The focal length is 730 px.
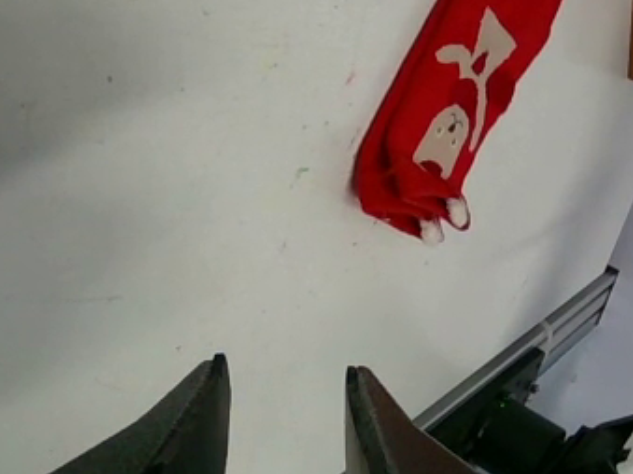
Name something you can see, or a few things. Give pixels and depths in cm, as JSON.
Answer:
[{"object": "red sock", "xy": [486, 45], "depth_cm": 32.0}]

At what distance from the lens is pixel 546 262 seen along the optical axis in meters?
0.573

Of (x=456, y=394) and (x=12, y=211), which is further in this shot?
(x=456, y=394)

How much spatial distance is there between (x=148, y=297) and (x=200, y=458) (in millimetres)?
143

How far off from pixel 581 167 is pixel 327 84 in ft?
1.085

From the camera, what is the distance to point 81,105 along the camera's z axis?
0.629 feet

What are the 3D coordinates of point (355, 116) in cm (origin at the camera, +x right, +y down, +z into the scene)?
(1.5, -4.6, 28.9)

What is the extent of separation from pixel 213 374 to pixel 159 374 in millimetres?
137

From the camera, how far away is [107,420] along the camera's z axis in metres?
0.251

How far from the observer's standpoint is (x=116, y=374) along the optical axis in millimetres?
244

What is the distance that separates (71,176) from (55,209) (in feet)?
0.033

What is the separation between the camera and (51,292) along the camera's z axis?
209 mm

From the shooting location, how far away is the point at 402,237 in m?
0.365

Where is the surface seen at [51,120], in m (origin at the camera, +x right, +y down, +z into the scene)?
(-0.067, -0.029, 0.187)

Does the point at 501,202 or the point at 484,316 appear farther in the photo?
the point at 484,316

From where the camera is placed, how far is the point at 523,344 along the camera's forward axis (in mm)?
628

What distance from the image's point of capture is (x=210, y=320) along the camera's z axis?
271 mm

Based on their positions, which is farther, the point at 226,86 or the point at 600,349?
the point at 600,349
